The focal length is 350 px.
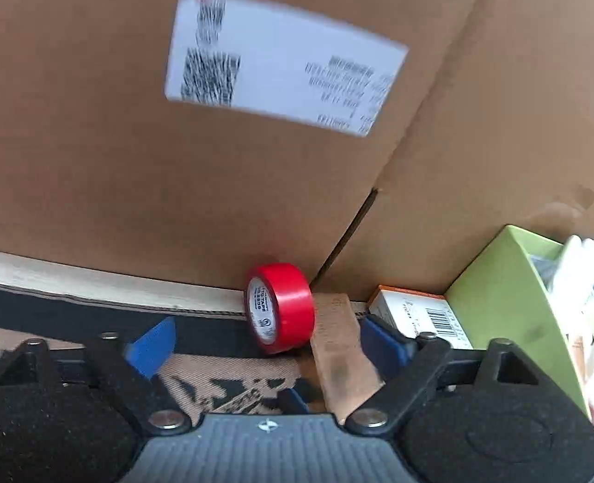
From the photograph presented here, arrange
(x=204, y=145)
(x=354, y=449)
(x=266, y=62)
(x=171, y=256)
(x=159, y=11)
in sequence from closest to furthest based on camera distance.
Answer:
(x=354, y=449), (x=159, y=11), (x=266, y=62), (x=204, y=145), (x=171, y=256)

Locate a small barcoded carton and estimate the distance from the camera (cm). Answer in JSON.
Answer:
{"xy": [415, 310], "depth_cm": 21.8}

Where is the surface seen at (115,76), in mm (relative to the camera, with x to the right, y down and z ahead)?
(-65, -61, 102)

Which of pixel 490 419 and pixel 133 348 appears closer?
pixel 490 419

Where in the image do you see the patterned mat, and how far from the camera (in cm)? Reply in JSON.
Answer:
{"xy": [225, 375], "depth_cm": 16.7}

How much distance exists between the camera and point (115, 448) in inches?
1.78

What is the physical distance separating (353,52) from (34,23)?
0.120 metres

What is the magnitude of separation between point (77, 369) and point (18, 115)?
0.350 ft

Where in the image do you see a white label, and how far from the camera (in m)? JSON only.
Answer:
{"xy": [280, 60], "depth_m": 0.111}

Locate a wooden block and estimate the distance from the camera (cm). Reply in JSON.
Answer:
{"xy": [336, 351], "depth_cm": 17.3}

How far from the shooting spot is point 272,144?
13.7 cm

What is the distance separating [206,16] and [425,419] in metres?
0.127

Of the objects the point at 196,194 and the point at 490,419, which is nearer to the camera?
the point at 490,419

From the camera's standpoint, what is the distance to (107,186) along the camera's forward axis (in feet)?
0.449

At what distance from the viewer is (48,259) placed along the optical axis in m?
0.162

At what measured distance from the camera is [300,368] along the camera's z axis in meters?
0.185

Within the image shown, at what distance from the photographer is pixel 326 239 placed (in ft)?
0.611

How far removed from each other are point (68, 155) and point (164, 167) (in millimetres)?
45

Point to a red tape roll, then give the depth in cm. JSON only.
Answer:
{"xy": [280, 308], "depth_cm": 16.4}

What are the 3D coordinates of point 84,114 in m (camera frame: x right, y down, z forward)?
(-0.083, -0.050, 0.110)

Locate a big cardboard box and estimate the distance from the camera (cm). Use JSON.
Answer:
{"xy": [86, 108], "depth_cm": 10.8}

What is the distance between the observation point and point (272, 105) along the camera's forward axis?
124mm

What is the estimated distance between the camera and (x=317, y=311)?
19.0 cm
